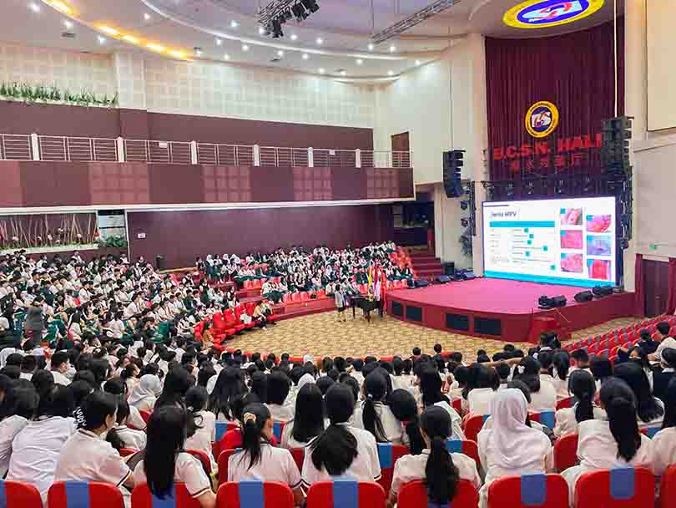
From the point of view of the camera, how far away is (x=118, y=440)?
320 centimetres

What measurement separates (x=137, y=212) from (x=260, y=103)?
21.6 ft

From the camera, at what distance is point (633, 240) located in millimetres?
13086

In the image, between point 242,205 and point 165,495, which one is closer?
point 165,495

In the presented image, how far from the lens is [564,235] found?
1442 cm

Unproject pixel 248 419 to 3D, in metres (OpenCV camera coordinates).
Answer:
(-0.47, 0.86, 2.76)

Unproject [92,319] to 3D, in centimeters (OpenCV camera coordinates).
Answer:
(-454, 121, 978)

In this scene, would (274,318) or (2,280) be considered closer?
(2,280)

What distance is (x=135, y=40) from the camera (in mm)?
16859

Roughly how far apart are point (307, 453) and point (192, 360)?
14.2 ft

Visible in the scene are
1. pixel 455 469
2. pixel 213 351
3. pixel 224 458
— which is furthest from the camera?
pixel 213 351

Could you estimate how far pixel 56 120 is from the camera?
1622cm

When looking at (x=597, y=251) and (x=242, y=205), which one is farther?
(x=242, y=205)

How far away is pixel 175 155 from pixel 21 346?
11805 millimetres

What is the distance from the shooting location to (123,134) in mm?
17203

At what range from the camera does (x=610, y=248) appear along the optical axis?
13.3 metres

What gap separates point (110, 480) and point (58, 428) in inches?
26.3

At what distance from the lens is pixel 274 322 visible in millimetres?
13906

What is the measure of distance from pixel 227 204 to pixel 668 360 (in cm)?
1414

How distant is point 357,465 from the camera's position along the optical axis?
8.86ft

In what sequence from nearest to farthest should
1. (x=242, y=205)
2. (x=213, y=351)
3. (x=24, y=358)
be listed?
(x=24, y=358) → (x=213, y=351) → (x=242, y=205)

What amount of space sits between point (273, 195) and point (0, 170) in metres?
7.81

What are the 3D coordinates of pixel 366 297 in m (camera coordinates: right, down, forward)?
(0.78, 1.16, 14.29)
